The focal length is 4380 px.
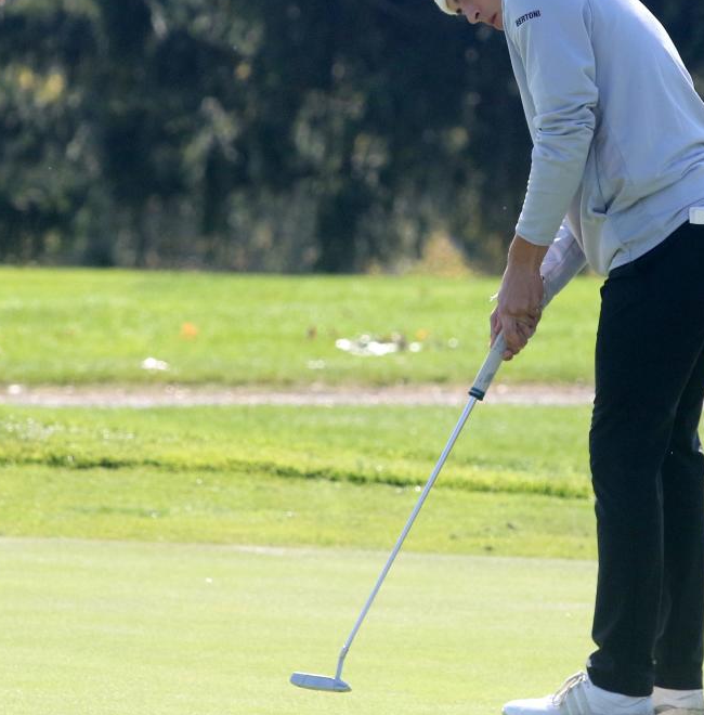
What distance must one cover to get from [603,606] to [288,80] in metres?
62.7

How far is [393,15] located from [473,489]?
1879 inches

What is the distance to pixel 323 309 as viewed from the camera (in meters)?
45.6

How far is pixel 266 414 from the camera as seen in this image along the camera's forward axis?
3360 cm

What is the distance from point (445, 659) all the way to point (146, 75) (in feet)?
213

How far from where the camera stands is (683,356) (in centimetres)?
945

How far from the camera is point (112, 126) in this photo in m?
76.5

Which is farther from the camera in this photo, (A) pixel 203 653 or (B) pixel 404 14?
(B) pixel 404 14

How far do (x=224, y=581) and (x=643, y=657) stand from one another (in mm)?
4896

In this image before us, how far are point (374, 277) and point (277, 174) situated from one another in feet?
66.5

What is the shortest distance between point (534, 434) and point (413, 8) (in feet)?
130

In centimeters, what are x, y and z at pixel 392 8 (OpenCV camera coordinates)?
(66, -569, 7140)

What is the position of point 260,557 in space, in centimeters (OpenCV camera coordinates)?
(-34, 74, 1617)

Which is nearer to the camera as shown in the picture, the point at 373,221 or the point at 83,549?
the point at 83,549

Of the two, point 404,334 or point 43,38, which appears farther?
point 43,38

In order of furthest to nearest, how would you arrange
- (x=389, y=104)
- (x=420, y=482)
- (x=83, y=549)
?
(x=389, y=104) > (x=420, y=482) > (x=83, y=549)

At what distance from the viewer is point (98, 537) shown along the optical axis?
17952 millimetres

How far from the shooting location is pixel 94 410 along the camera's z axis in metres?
33.7

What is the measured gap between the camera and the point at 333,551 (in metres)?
17.0

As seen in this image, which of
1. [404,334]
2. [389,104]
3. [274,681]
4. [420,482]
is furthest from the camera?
[389,104]

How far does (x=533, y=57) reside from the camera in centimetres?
927

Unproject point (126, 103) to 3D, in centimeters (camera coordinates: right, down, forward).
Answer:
(-394, -443, 7650)

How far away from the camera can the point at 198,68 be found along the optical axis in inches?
2955
